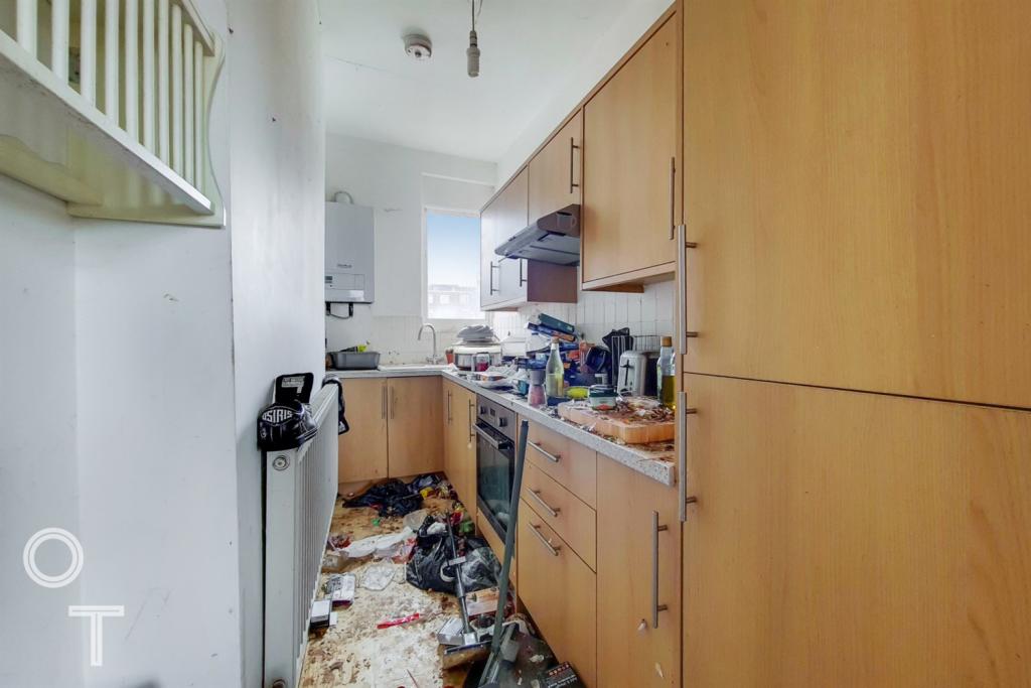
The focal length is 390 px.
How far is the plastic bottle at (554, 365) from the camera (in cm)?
160.3
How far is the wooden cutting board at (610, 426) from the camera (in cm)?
102.7
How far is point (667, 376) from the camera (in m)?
1.390
